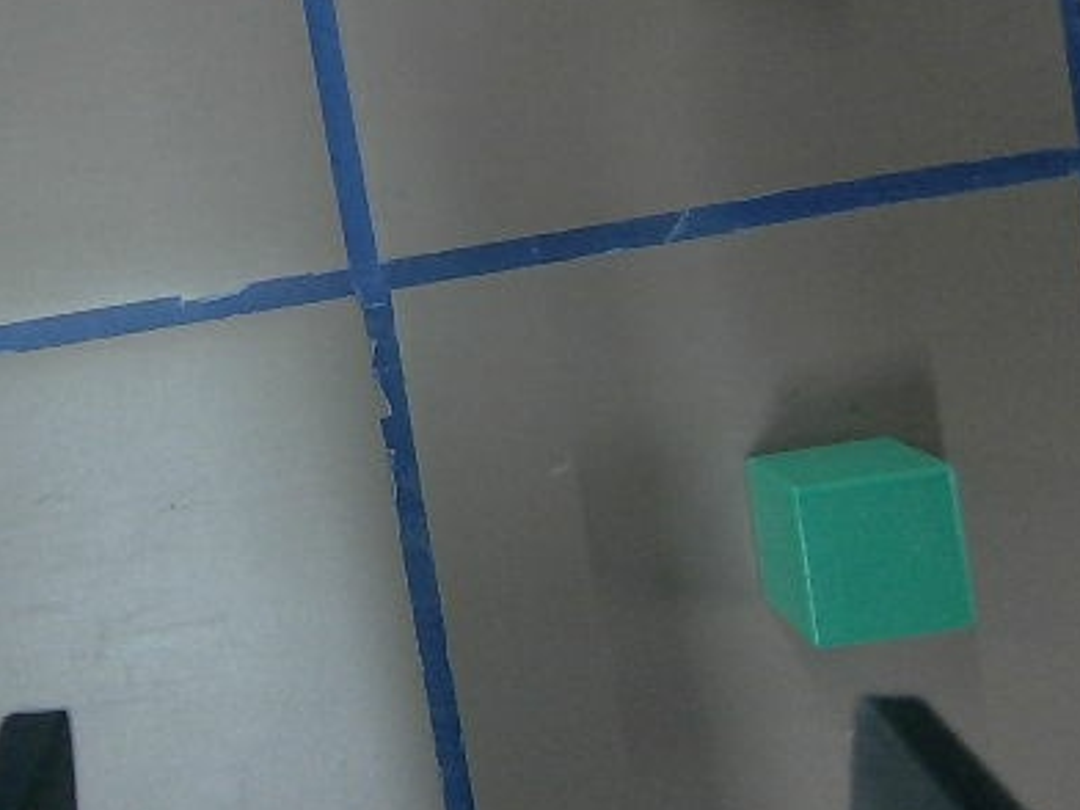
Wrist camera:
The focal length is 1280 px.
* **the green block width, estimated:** 6.3 centimetres.
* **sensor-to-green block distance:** 37.1 centimetres.
